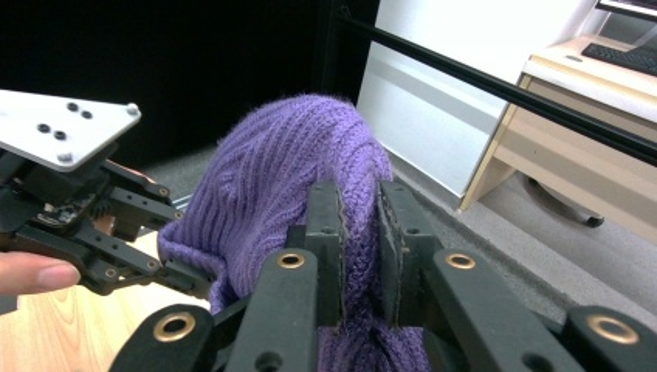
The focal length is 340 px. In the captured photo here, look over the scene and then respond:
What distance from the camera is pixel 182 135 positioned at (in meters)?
1.520

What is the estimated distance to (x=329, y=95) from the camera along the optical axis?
152.2 centimetres

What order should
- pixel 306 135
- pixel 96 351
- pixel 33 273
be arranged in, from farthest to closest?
pixel 96 351
pixel 33 273
pixel 306 135

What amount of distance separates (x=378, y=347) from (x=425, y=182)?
64.47 inches

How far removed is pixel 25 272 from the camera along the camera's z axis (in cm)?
17.0

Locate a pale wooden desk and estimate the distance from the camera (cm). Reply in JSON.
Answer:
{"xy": [588, 155], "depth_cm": 112.5}

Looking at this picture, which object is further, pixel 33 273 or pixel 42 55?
pixel 42 55

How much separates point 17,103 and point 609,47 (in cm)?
168.8

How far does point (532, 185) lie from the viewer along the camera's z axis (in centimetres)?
178.3

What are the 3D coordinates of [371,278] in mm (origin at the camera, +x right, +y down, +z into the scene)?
(12, 26, 93)

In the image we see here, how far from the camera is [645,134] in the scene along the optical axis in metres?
0.975

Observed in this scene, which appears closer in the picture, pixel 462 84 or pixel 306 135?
pixel 306 135

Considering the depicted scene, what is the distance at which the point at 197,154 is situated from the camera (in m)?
1.650

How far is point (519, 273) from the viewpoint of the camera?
1.322 metres

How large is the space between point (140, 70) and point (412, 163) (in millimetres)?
1248

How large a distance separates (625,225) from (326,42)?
49.30 inches

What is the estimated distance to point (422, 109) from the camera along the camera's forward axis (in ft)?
5.011

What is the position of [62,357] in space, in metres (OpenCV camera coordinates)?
(-0.317, 0.205, 0.400)
